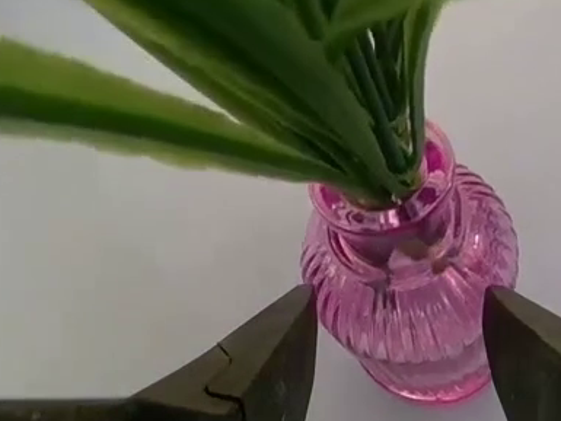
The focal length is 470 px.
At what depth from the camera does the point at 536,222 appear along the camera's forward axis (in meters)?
0.20

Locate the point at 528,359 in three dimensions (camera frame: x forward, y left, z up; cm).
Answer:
(7.5, -4.2, -2.6)

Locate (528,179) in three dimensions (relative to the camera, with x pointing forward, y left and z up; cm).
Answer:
(21.4, -12.0, 1.5)

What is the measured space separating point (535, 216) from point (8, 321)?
0.29 m

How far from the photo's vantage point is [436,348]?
0.400ft

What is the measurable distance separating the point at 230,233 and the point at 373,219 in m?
0.17

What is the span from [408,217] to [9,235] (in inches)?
11.85

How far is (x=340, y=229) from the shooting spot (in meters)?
0.11

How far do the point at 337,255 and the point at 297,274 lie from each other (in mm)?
120

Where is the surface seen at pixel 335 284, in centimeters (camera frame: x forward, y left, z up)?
(12.5, -1.5, -2.0)

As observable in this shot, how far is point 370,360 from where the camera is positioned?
0.13 metres

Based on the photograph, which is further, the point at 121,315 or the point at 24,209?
the point at 24,209

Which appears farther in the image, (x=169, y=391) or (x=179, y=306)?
(x=179, y=306)

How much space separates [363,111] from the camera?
0.08 metres

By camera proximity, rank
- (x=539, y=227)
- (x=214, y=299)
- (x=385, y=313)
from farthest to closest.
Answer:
(x=214, y=299), (x=539, y=227), (x=385, y=313)

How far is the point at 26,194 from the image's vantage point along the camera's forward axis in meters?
0.34

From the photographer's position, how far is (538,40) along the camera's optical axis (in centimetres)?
25.2

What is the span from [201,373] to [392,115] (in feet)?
0.18

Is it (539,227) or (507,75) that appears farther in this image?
(507,75)

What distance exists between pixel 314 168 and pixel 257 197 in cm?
18.6

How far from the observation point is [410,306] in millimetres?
119

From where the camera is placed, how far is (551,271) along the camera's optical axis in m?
0.19

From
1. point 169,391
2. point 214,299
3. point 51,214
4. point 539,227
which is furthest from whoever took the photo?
point 51,214
